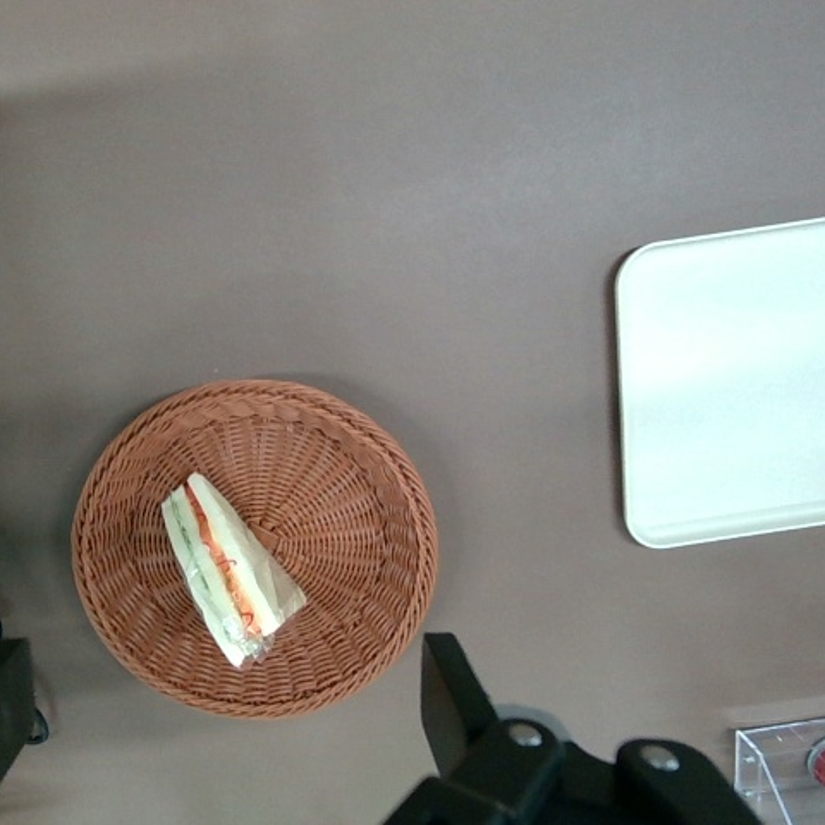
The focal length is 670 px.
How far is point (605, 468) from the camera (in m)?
0.58
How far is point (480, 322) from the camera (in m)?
0.55
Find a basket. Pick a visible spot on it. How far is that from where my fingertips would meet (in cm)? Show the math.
Where the fingertips would meet: at (264, 635), depth ~ 16.3 cm
Basket: at (363, 636), depth ~ 57.7 cm
Ahead = object depth - fingertip depth = 57.7 - 16.3 = 41.4 cm
Right of the fingertips ~ 5.5 cm
Down from the fingertips ~ 13.4 cm
Total distance = sqrt(ahead**2 + right**2 + down**2) = sqrt(41.4**2 + 5.5**2 + 13.4**2) = 43.9 cm
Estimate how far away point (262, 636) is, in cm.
47.2
